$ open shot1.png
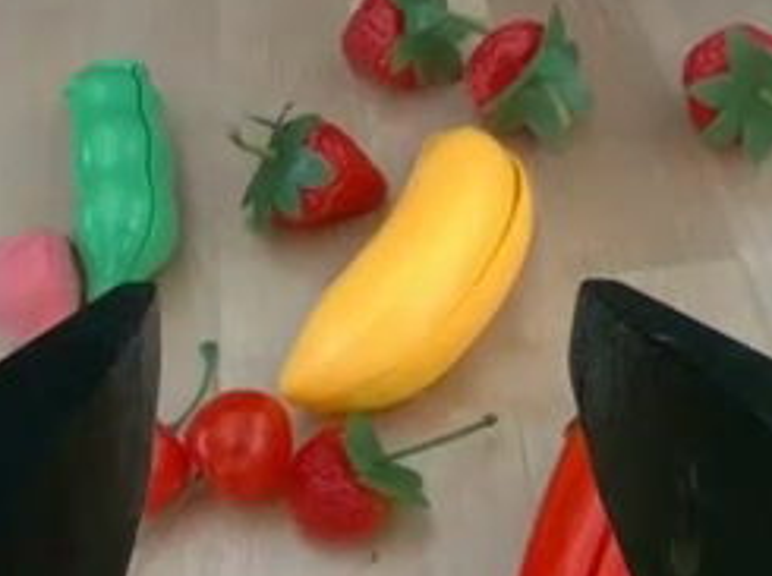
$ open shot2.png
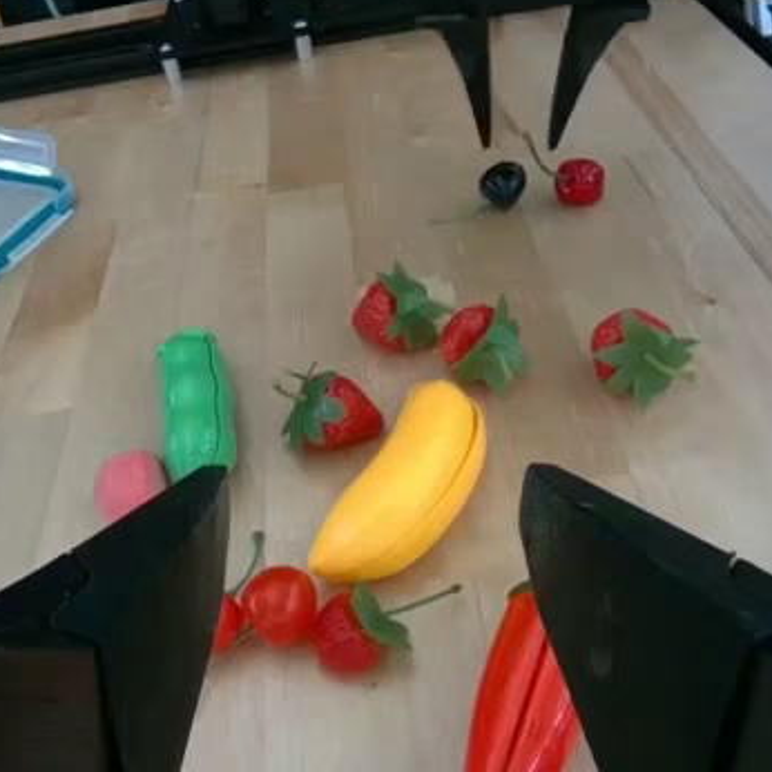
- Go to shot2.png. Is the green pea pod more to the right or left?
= left
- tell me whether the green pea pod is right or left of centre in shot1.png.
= left
